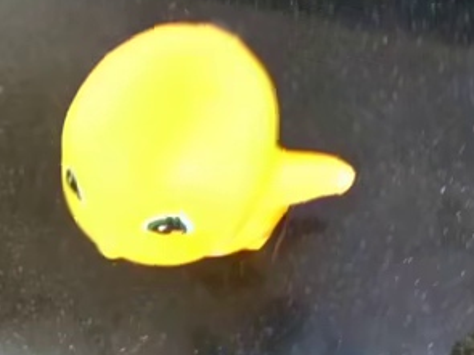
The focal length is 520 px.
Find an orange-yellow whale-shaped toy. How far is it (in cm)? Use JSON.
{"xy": [172, 142], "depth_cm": 13.1}
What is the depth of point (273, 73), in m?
0.271
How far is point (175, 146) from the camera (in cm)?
13.1
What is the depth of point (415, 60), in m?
0.257
